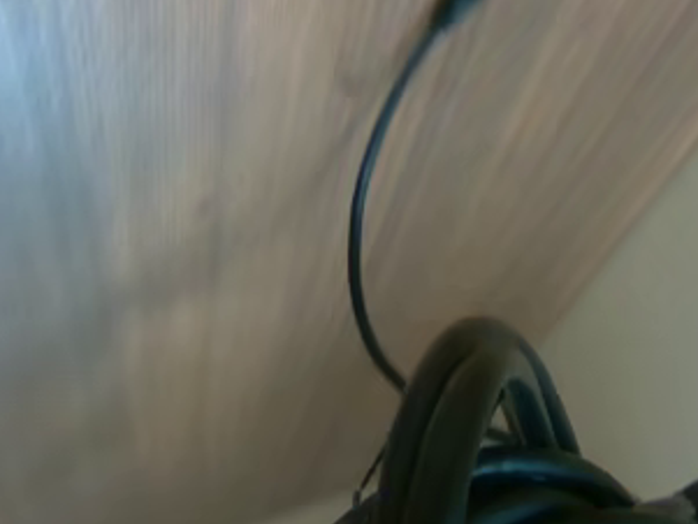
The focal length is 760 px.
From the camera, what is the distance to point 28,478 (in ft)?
1.782

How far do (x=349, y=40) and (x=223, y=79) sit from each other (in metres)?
0.052

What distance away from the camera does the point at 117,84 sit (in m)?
0.285

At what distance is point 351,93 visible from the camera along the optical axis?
1.098 feet

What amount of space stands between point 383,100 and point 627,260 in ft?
1.098

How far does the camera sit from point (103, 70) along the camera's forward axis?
0.911ft

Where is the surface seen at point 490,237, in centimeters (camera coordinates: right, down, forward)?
(9.5, -1.6, 49.9)

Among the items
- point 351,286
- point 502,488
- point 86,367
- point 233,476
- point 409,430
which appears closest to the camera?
point 409,430

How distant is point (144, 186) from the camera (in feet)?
1.101

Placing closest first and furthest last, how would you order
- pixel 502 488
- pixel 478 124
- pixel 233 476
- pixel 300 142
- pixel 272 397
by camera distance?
pixel 502 488, pixel 300 142, pixel 478 124, pixel 272 397, pixel 233 476

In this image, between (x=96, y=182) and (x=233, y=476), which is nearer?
(x=96, y=182)

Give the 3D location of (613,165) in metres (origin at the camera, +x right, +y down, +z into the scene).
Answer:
(0.172, -0.062, 0.478)

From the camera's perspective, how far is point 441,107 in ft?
1.198

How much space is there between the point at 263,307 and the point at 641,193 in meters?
0.283

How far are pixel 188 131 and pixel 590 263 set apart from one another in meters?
0.398

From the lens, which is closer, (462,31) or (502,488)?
(502,488)

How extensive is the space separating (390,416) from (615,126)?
1.328 feet

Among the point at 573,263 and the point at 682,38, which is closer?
the point at 682,38

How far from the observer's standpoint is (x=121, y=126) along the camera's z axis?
303 millimetres

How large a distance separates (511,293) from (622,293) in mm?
97

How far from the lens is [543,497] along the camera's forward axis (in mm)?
117

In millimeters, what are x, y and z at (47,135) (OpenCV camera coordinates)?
(-112, -47, 293)

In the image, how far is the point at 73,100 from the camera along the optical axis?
0.283 m
